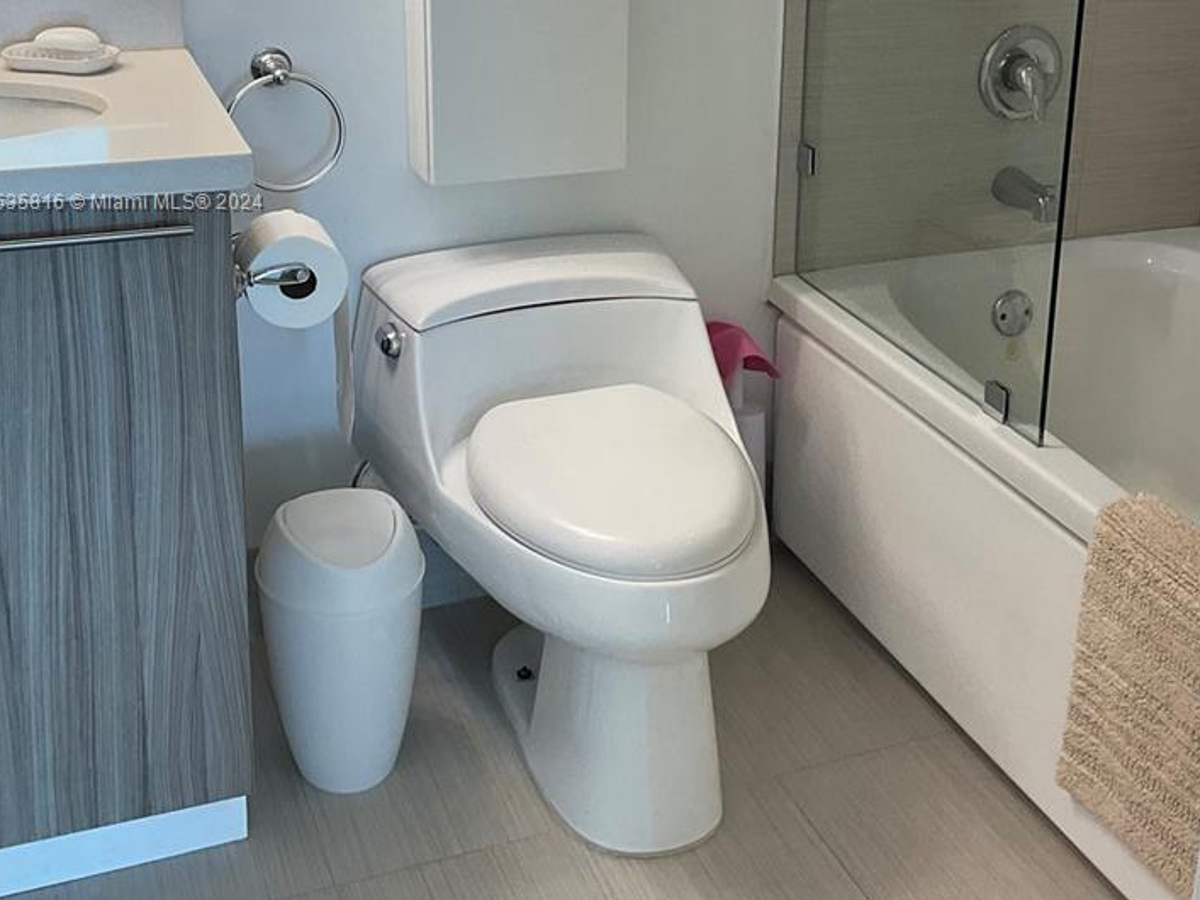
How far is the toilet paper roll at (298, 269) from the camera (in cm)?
201.8
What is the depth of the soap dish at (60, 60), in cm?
220.7
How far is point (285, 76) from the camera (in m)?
2.37
